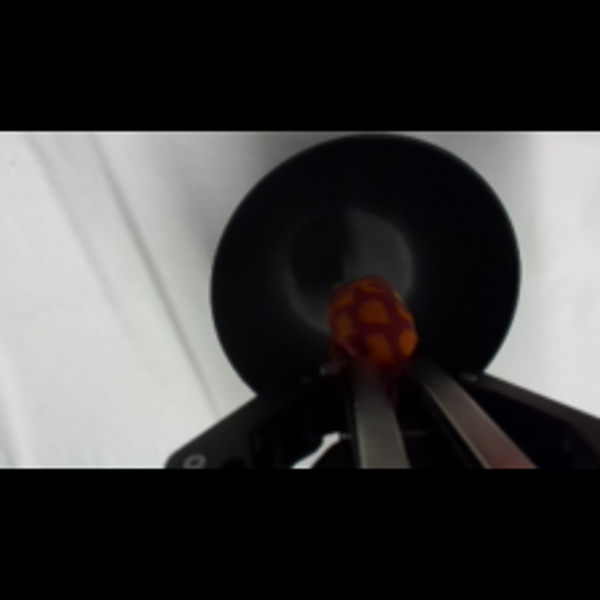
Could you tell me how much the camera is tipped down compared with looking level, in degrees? 74 deg
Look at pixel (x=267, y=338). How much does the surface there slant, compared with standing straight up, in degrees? 26 deg
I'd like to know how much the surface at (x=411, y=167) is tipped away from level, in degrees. 69 deg
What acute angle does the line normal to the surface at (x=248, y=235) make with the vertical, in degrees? 70 deg
